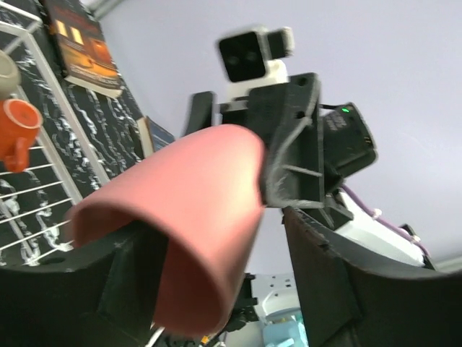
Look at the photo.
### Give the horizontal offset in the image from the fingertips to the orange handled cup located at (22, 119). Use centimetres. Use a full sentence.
Taken left-right from the claw, the orange handled cup located at (22, 119) is located 23 centimetres to the left.

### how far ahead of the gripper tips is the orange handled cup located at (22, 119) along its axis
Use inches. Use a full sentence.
The forward distance from the fingertips along the gripper's axis to the orange handled cup located at (22, 119) is 6 inches.

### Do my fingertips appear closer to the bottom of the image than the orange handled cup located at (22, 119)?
Yes.

